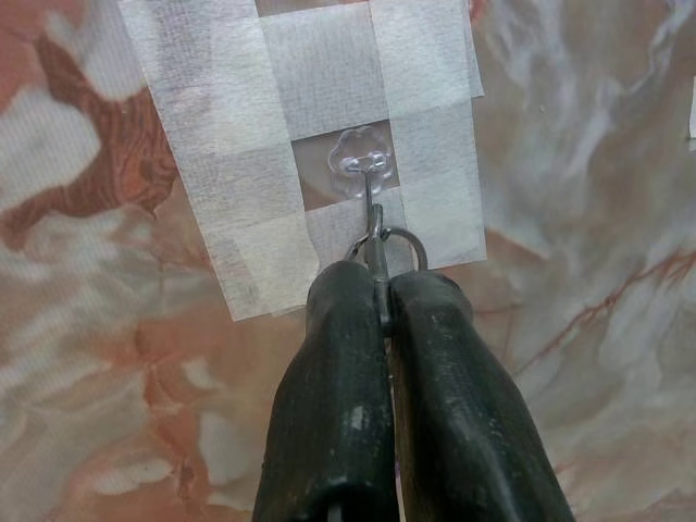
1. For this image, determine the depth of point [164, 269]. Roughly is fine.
Depth: 5in.
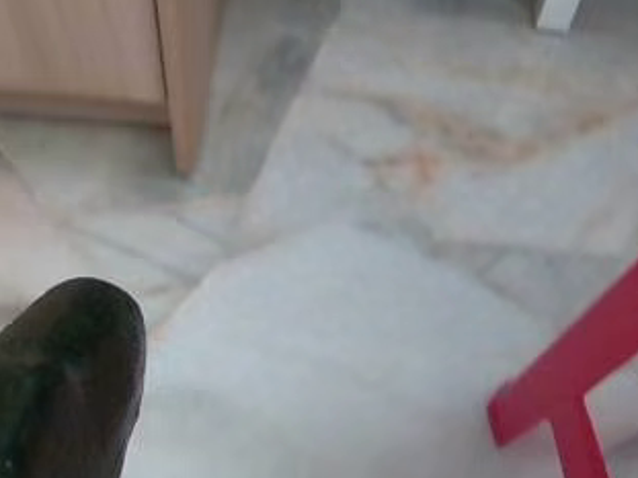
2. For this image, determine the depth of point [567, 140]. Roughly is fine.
Depth: 33in.
